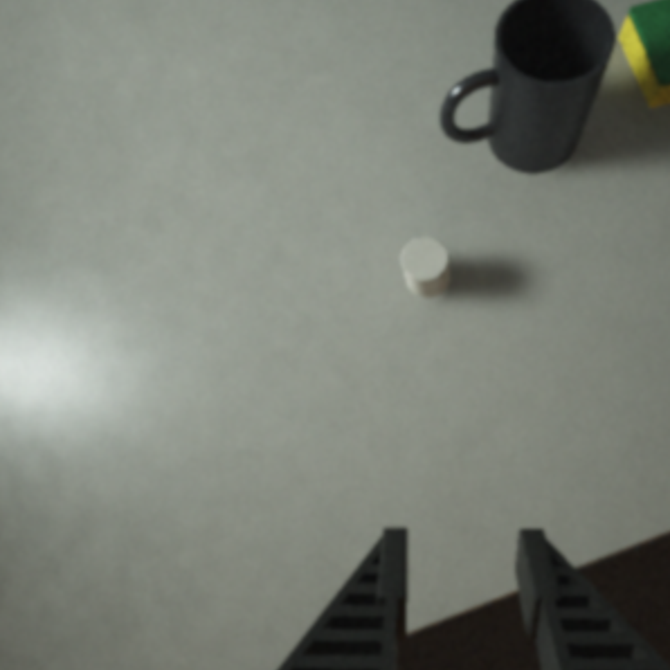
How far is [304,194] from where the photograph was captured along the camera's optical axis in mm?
402

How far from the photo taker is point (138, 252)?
42.1 cm

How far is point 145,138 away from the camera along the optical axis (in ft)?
1.455

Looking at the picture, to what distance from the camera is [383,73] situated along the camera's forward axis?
1.348ft

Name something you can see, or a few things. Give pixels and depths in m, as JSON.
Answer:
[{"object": "cylinder", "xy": [426, 266], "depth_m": 0.329}, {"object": "mug", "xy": [542, 50], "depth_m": 0.334}]

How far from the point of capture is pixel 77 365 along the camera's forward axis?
41.0 cm

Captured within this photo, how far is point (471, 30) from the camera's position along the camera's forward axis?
1.321 ft

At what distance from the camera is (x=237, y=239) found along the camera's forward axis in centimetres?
40.5

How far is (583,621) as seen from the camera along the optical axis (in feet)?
0.316

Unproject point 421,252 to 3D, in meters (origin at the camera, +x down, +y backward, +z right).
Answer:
(-0.051, -0.331, 0.056)

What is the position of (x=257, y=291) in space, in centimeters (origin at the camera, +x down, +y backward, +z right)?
(-3.1, -39.2, -5.2)

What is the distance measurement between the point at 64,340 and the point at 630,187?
41.5cm
